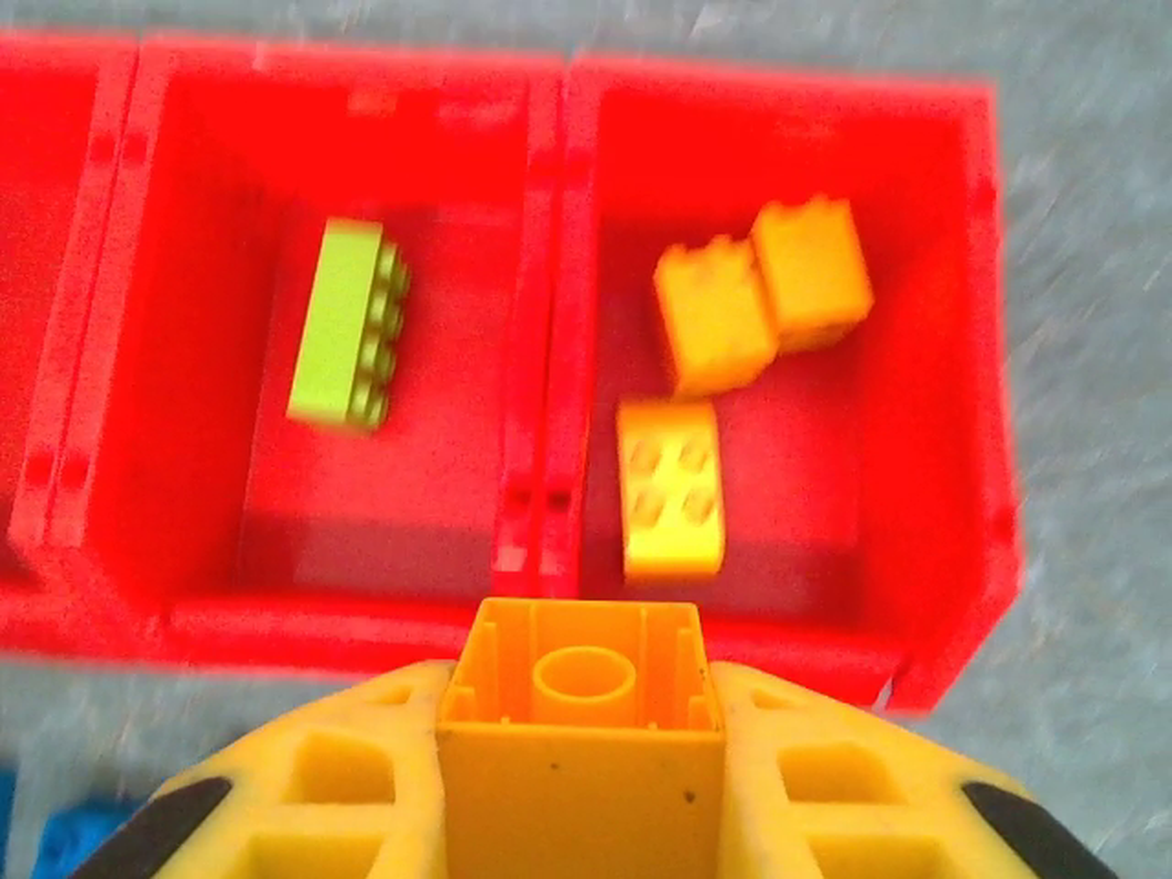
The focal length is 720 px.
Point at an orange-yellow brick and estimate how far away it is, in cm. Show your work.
Location: (812, 264)
Opposite edges: (797, 208), (831, 343)
Size in pixels = sqrt((831 - 797)^2 + (343 - 208)^2) = 139 px
Physical size ≈ 4.8 cm
Depth = focal length * physical size / size in pixels = 720 * 4.8 / 139 = 24.9 cm
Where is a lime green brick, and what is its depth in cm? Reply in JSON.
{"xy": [343, 370], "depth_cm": 22.9}
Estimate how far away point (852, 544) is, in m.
0.253
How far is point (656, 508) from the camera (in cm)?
23.4
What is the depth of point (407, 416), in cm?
26.0
